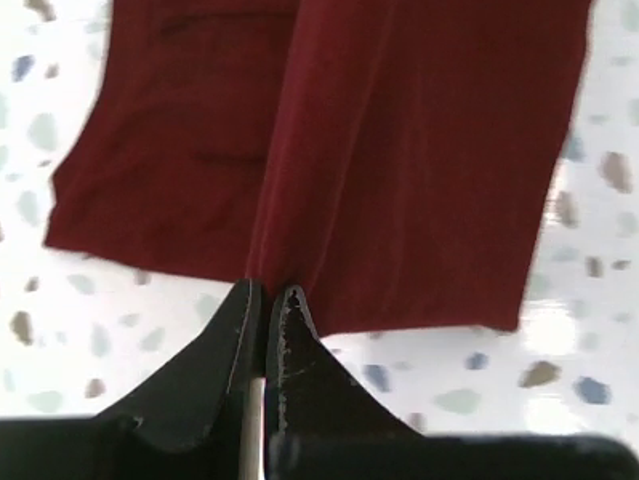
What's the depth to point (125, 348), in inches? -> About 13.1 inches.
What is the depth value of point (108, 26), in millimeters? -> About 327 millimeters.
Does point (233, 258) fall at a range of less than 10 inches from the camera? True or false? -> False.
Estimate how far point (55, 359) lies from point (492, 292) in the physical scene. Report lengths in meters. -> About 0.231 meters.
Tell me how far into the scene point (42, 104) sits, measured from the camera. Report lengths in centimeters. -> About 33.2 centimeters.
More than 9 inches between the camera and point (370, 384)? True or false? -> True.
